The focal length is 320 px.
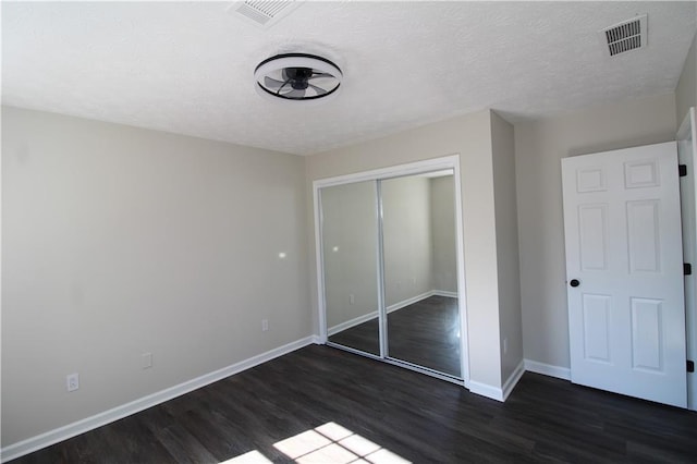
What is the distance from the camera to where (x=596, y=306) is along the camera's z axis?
279cm

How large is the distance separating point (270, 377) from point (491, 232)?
8.58ft

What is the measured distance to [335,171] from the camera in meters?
3.90

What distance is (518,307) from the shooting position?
3.17 metres

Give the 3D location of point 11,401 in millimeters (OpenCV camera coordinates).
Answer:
(-2363, 1187, 2209)

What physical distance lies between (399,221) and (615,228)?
1934 mm

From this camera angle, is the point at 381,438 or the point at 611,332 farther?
the point at 611,332

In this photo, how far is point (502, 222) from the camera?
2.84m

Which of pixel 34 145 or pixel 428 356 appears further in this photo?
pixel 428 356

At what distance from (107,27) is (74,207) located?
5.45ft

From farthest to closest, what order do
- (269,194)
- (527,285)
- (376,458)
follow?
(269,194) → (527,285) → (376,458)

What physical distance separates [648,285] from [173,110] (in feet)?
13.3

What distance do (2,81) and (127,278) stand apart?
1569 mm

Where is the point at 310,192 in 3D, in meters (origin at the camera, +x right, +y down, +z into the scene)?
(-0.50, -0.53, 4.21)

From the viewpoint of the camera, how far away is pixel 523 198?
3203 mm

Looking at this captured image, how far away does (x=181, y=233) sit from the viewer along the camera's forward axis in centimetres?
306

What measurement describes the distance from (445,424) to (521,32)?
262 cm

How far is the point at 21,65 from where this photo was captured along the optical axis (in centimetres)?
176

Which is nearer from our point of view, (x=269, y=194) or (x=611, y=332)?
(x=611, y=332)

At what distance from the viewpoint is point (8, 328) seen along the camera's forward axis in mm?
2205

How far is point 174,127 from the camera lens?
2883 mm

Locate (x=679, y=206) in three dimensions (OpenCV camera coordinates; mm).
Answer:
(2542, -197, 2424)

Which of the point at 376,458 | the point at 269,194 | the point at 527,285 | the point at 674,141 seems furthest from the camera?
the point at 269,194
